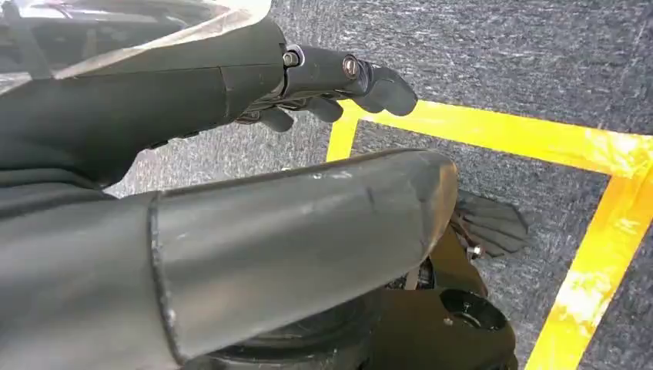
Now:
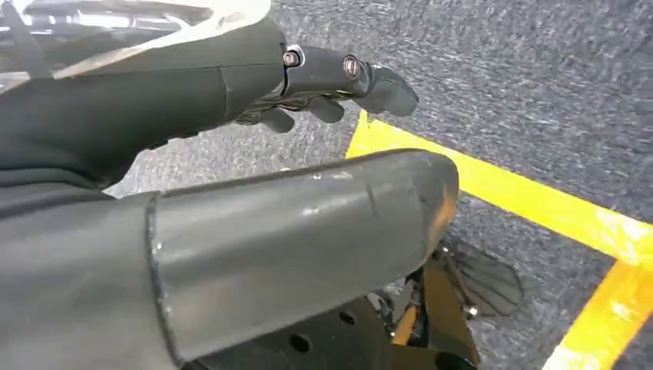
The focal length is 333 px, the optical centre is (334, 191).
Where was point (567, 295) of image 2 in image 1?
[569, 221]
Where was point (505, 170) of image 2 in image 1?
[489, 111]
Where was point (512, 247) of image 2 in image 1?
[509, 185]
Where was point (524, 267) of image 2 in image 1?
[524, 202]
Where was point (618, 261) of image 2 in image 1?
[613, 177]
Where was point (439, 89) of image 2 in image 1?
[410, 44]
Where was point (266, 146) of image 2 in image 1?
[253, 137]
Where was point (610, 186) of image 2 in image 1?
[593, 104]
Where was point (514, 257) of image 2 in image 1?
[513, 194]
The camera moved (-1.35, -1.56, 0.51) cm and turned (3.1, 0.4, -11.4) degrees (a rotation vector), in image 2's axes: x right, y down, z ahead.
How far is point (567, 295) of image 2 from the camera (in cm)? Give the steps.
Same point in image 1: (569, 221)
Lens distortion: small
Without the rotation = (569, 221) rotated by (-3.1, -0.4, 11.4) degrees = (556, 285)
Parallax in x = 556 - 567 = -11 px
Pixels from centre = 556 - 334 = 222 px
Depth = (focal length * move right - pixels from centre * move ahead) / parallax = (333 * (-1.35) - 222 * 0.51) / (-11) = (-449.55 - 113.22) / (-11) = -562.77 / (-11) = 51.2 cm
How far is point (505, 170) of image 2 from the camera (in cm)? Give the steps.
Same point in image 1: (489, 111)
Lens distortion: small
Without the rotation = (489, 111) rotated by (-3.1, -0.4, 11.4) degrees = (496, 161)
Parallax in x = 496 - 505 = -9 px, too small to triangulate
Estimated depth ~ 57.6 cm
